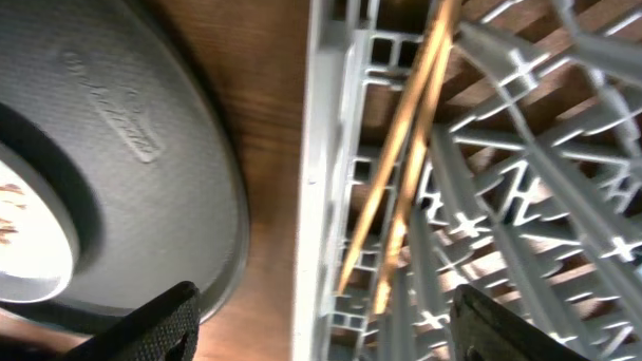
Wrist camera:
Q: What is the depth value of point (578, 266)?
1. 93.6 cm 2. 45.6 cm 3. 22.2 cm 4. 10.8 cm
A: 3.
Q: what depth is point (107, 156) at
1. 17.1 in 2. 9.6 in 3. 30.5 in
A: 2.
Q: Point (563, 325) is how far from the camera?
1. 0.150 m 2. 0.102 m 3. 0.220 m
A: 1.
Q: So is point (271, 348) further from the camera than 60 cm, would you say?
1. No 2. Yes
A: 1.
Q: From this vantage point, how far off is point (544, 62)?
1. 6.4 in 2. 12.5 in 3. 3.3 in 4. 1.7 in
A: 1.
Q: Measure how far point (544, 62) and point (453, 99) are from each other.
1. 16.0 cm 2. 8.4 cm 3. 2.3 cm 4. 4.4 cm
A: 4.
